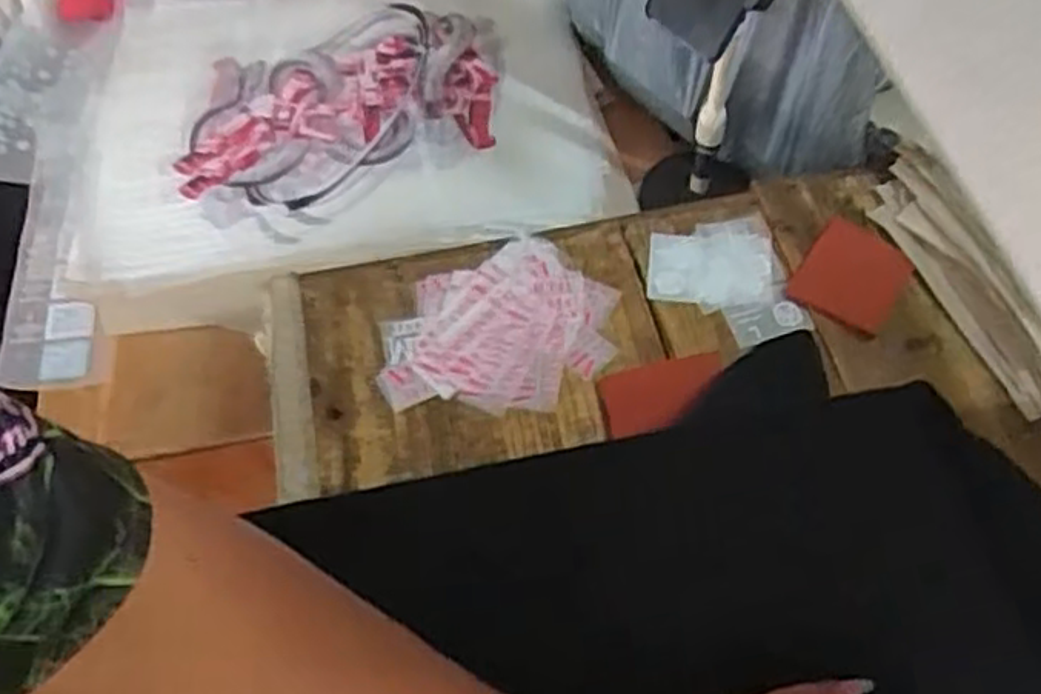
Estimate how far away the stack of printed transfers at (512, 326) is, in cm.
71.8
